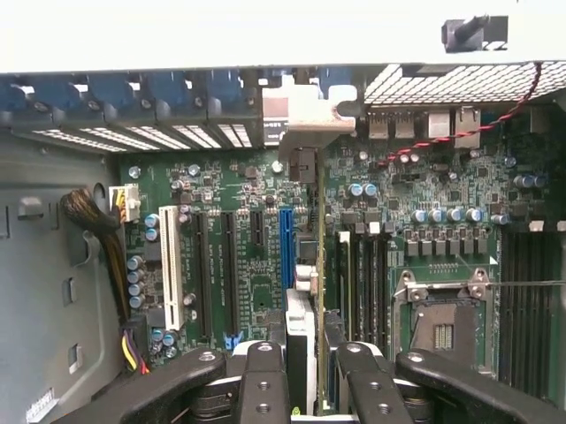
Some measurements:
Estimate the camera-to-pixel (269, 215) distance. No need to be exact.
Approximately 249 mm.

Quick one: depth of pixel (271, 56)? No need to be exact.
Approximately 96 mm.

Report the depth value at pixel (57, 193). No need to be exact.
Approximately 183 mm.

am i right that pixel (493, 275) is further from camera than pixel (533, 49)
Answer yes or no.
Yes.

